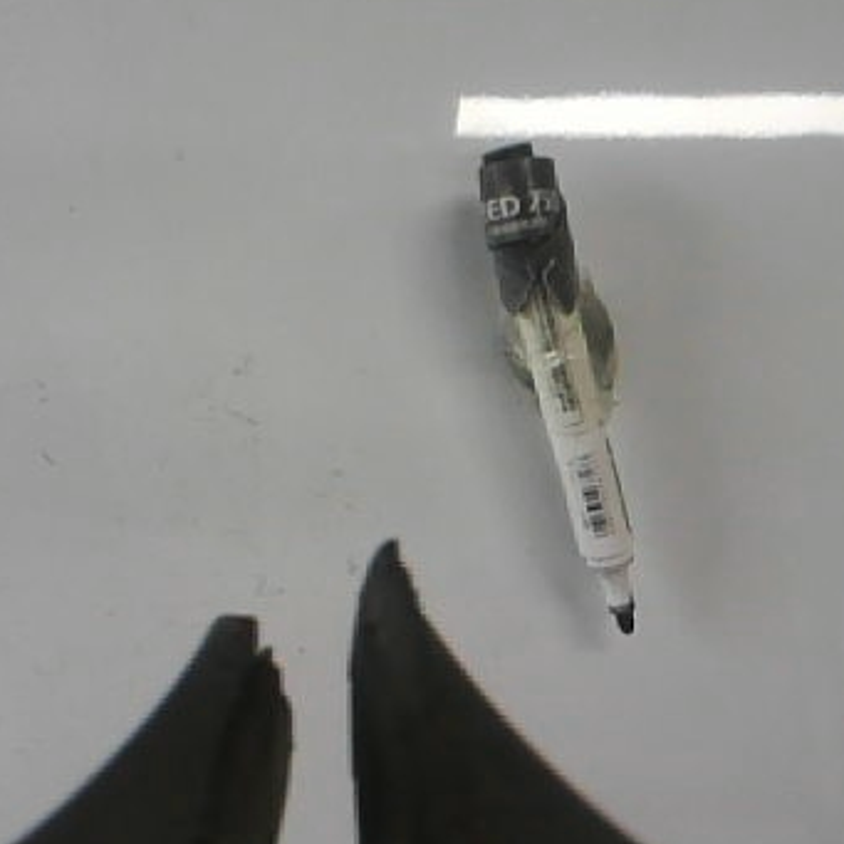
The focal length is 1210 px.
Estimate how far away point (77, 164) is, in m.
0.329
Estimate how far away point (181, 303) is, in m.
0.336
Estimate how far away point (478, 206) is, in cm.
32.8
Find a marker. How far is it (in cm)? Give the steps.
Pixel: (560, 330)
Endpoints: (498, 149), (632, 548)
Size in the image = sqrt((632 - 498)**2 + (548 - 149)**2) = 421 px
Real size ~ 11.1 cm
Depth = focal length * real size / size in the image = 1210 * 11.1 / 421 = 31.9 cm
